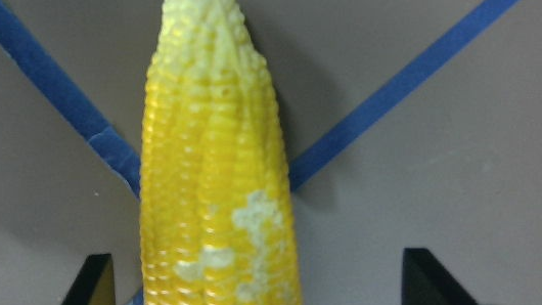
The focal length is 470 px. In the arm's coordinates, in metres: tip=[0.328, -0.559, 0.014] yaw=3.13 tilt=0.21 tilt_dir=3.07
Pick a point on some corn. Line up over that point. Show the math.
Corn: at (220, 271)
Spot straight below the gripper: (254, 262)
Gap right in the picture ≈ -0.017 m
Gap up in the picture ≈ 0.014 m
Picture right, in the arm's axes = (cos(yaw), sin(yaw)) = (cos(3.13), sin(3.13)) = (-1.000, 0.012)
Picture up, in the arm's axes = (-sin(yaw), cos(yaw)) = (-0.012, -1.000)
Move = gap right · picture right + gap up · picture up = -0.017 · (-1.000, 0.012) + 0.014 · (-0.012, -1.000) = (0.017, -0.014) m
Target = tip + move = (0.328, -0.559) + (0.017, -0.014) = (0.345, -0.573) m
Distance to move = √(0.017² + (-0.014)²) = 0.022 m
Already lined up (within 0.02 m)? 0.022 ≥ 0.02, so no
